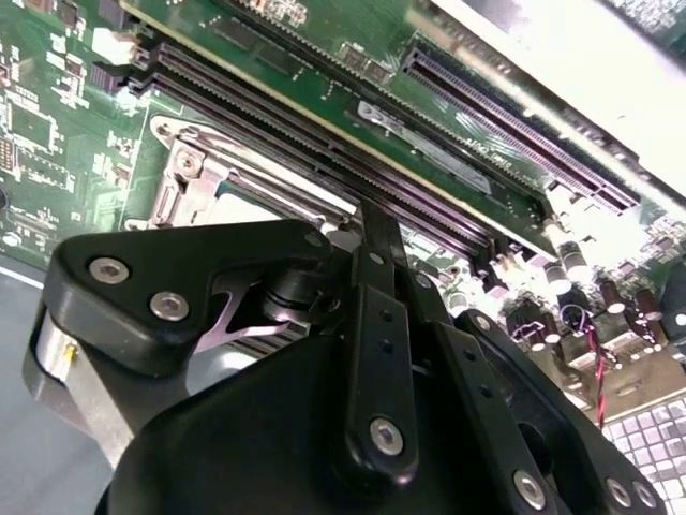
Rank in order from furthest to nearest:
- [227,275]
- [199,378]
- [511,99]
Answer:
1. [199,378]
2. [511,99]
3. [227,275]

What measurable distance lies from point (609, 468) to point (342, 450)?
6.1 cm

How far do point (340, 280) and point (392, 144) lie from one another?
4.1cm

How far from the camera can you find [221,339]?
101 mm

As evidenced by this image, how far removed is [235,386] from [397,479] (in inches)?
1.14

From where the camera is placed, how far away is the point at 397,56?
0.410 ft

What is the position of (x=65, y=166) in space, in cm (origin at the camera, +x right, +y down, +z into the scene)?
(-11.2, -3.5, 17.0)

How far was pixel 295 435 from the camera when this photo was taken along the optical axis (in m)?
0.07

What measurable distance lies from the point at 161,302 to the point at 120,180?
0.391ft

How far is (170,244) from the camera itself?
0.287 feet

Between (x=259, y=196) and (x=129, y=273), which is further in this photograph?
(x=259, y=196)

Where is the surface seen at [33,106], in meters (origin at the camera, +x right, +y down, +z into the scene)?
(-0.112, -0.054, 0.153)

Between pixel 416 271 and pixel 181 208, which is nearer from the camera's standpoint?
pixel 416 271

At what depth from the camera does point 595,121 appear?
0.203ft

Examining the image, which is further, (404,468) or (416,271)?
(416,271)

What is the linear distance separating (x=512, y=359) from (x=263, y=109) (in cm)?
10.6

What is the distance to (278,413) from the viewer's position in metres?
0.07

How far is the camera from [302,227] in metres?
0.12

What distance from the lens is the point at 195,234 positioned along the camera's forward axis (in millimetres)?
93

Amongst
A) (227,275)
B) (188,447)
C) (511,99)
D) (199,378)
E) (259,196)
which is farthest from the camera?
(199,378)

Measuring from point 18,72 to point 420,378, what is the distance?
0.541 ft

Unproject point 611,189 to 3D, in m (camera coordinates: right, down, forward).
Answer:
(0.087, -0.021, 0.135)

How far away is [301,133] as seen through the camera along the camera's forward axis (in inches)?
5.57
